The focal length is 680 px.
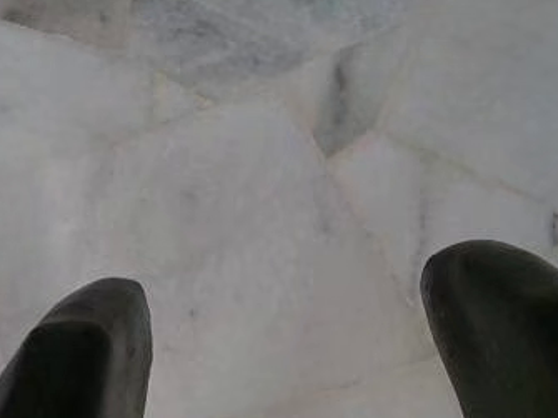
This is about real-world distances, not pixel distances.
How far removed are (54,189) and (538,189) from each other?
477 millimetres

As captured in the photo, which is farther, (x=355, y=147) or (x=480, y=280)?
(x=355, y=147)

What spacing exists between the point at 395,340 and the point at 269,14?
35.4cm

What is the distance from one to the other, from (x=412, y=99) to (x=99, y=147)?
0.318 metres

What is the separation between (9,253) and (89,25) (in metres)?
0.256

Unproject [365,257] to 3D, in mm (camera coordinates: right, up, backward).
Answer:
(82, -48, -654)

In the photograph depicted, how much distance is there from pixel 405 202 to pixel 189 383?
273 millimetres

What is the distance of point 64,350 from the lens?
0.223 feet

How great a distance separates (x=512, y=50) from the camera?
0.705 metres

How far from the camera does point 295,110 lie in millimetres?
689

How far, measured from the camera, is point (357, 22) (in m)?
0.711

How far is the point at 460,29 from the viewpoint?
710mm

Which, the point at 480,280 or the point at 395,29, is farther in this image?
the point at 395,29

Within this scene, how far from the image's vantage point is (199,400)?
2.033 ft

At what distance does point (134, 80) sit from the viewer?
2.290ft

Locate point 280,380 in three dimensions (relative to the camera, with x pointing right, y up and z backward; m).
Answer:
(0.002, -0.163, -0.625)

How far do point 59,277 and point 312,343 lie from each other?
0.259 metres

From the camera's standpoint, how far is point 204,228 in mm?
660

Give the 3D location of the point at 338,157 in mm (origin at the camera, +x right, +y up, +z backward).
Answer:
(58, 49, -677)

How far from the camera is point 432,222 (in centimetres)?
66.3
